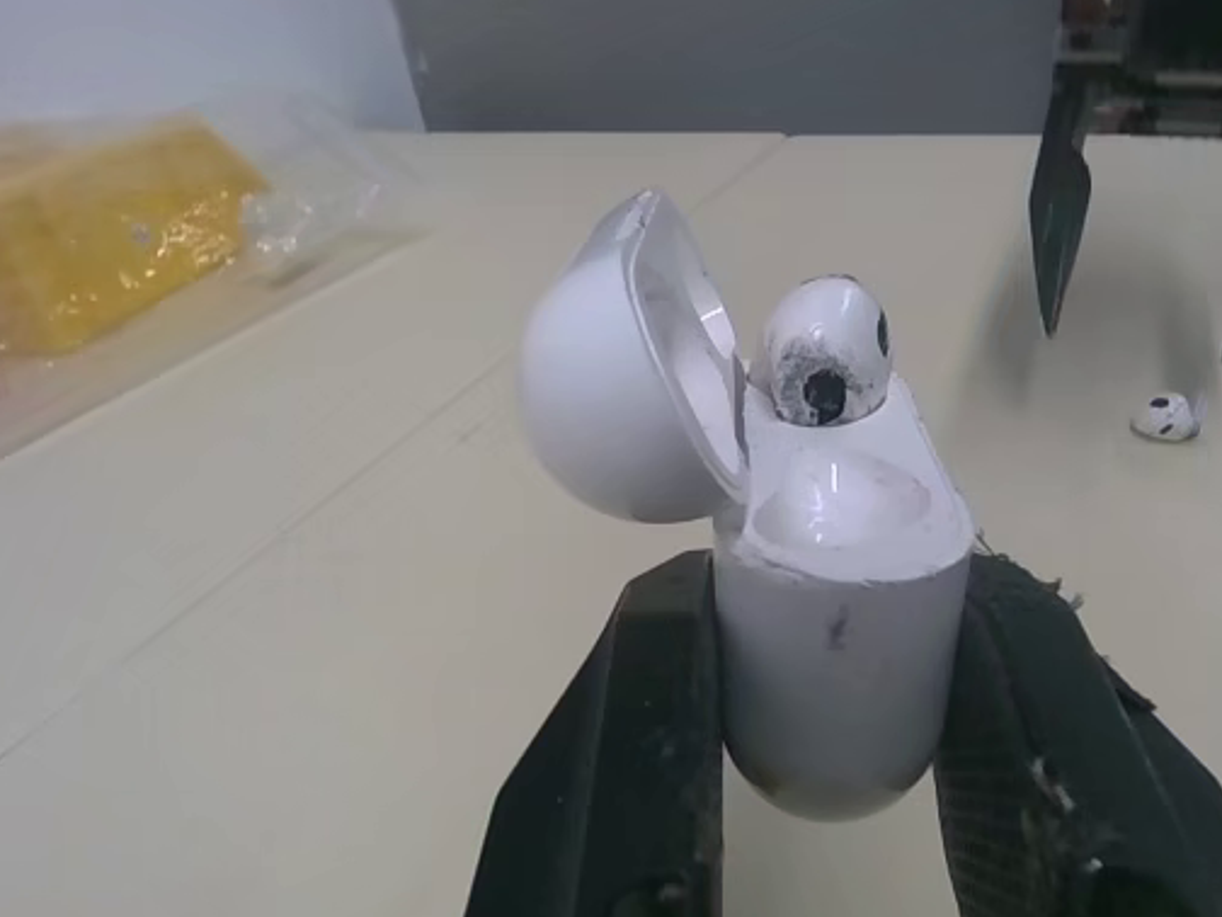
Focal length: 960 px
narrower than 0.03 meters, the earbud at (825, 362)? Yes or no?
yes
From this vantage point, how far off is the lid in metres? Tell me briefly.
Looks like 0.069 meters.
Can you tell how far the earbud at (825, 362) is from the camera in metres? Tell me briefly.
Roughly 0.080 meters from the viewpoint.
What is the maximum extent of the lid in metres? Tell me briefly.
0.027 meters end to end.
